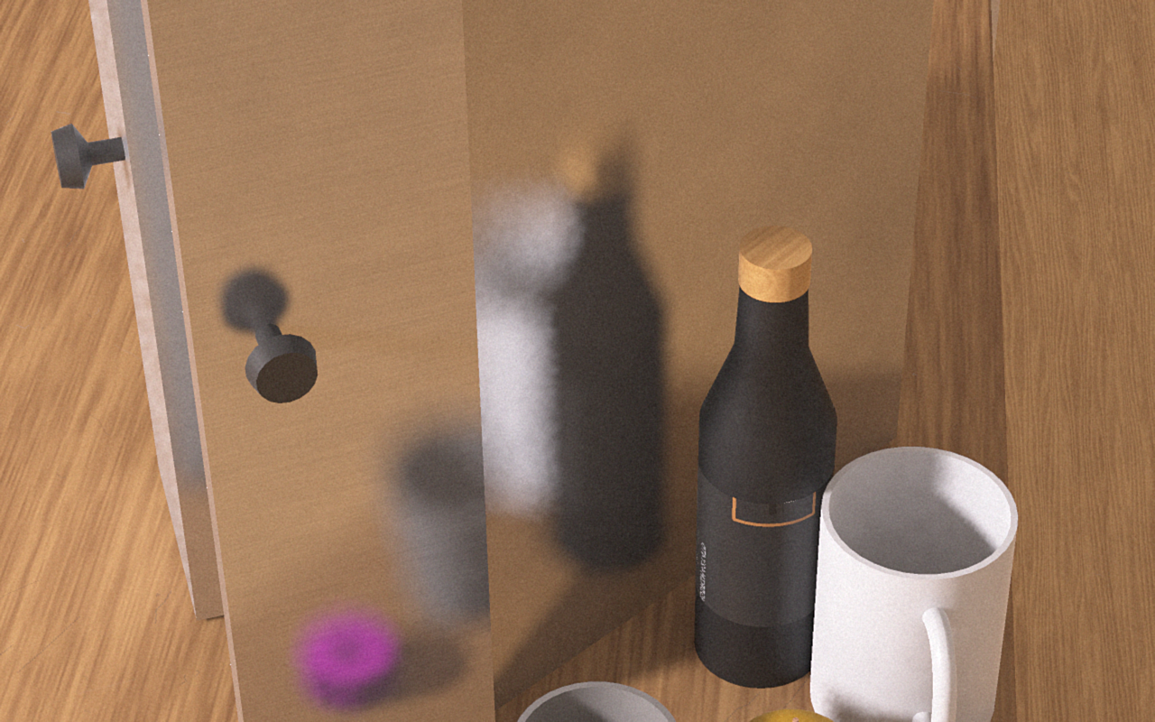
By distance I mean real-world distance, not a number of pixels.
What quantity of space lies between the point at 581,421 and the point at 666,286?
0.225 feet

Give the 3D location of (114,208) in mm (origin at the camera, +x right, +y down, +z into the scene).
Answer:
(-263, -86, 1520)

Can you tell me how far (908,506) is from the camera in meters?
1.204

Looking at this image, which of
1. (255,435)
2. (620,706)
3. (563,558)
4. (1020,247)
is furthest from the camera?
(1020,247)

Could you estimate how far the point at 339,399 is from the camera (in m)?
1.060

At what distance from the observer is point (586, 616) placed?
4.056 ft

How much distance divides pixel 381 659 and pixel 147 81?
27.0cm

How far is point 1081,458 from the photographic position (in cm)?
227.3

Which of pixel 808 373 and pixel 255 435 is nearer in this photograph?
pixel 255 435

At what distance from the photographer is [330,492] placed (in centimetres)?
108.8

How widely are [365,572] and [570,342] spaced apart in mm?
129

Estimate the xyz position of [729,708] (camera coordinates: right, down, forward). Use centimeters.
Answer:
(6.9, 15.8, 121.9)

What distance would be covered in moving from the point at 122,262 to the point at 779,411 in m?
0.491

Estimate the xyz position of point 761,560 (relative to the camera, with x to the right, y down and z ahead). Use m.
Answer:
(0.081, 0.087, 1.177)

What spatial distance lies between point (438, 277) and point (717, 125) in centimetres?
15.7

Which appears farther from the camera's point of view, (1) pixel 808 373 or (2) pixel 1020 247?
(2) pixel 1020 247

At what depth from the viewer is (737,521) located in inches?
45.91

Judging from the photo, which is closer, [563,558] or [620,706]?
[620,706]

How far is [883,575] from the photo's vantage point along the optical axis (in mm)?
1125

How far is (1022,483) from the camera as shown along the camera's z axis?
2.249 m

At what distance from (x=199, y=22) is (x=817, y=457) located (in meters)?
0.356

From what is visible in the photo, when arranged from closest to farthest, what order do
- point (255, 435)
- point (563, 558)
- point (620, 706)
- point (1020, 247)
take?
1. point (255, 435)
2. point (620, 706)
3. point (563, 558)
4. point (1020, 247)

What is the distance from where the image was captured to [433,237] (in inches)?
40.42
